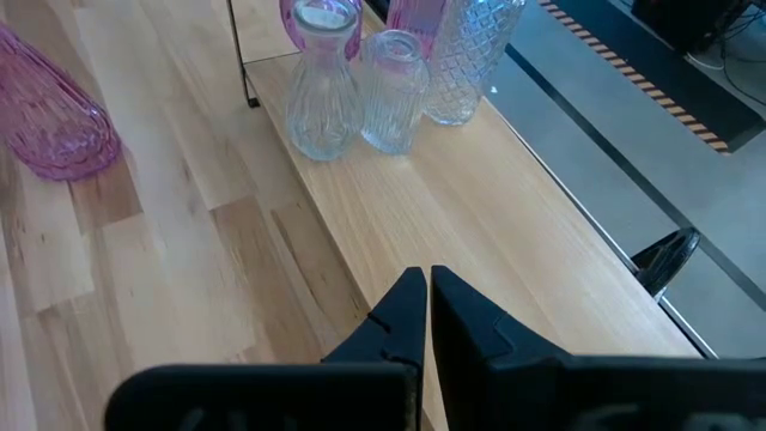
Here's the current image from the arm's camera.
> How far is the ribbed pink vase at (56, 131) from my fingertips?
32.0 cm
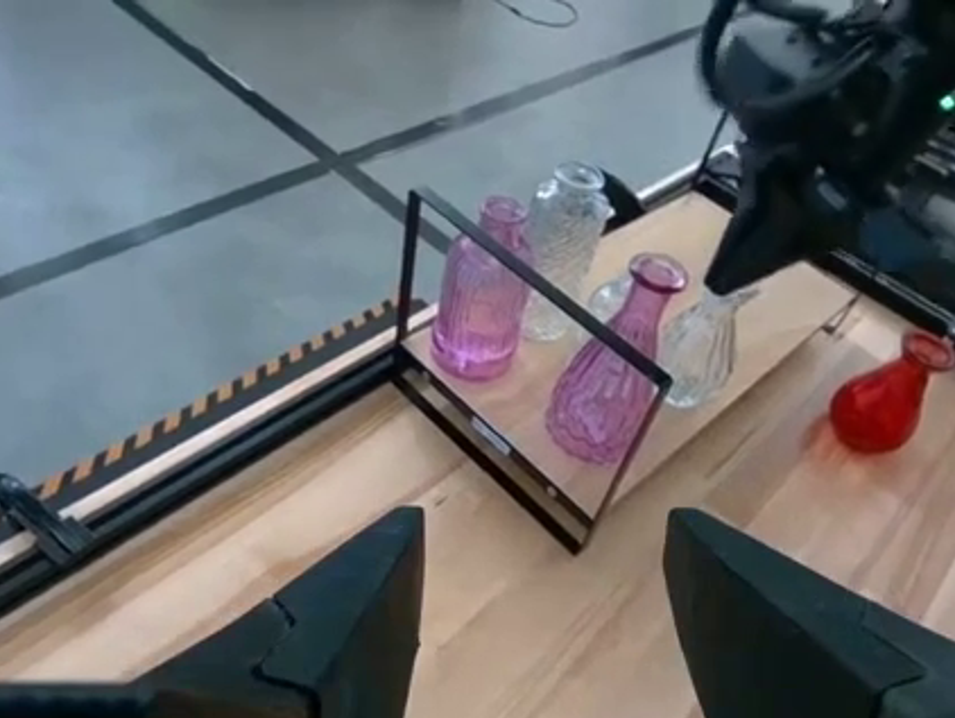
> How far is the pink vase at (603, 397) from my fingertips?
36.8 cm
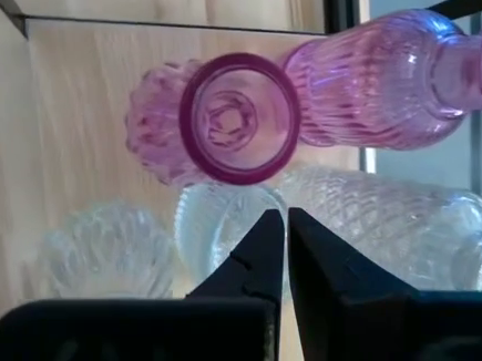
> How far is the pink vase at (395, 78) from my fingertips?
7.5 cm
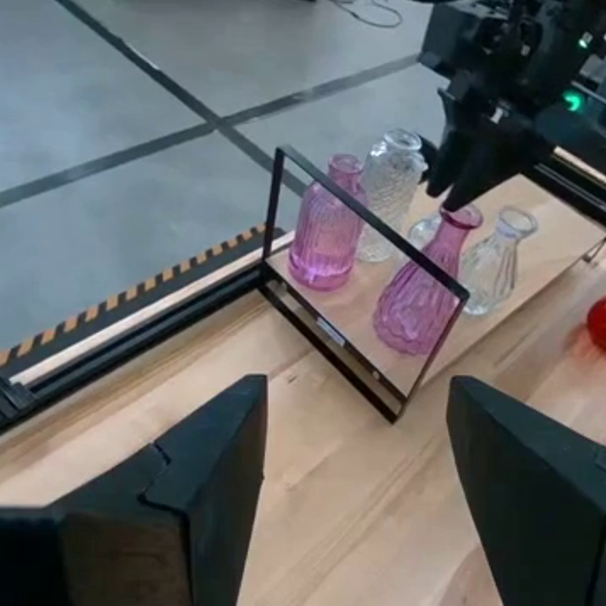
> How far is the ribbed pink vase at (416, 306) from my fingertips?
34.8 cm
